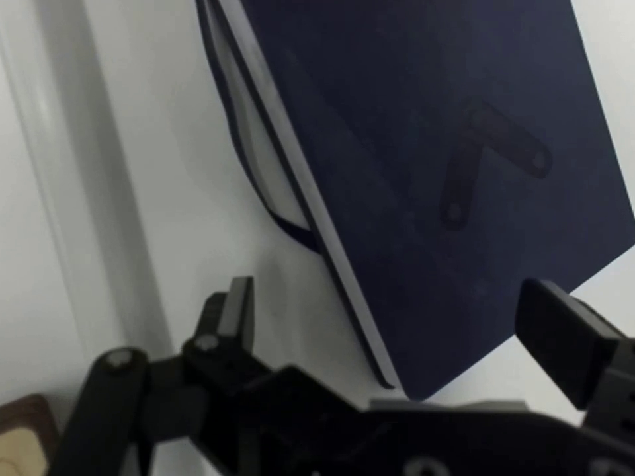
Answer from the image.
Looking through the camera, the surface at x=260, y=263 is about 18.3 cm away.
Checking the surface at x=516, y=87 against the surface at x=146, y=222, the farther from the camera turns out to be the surface at x=516, y=87.
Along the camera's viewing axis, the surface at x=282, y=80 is 15.2 cm out.
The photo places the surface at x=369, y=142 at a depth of 16.6 cm.
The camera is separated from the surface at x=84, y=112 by 15.5 cm.
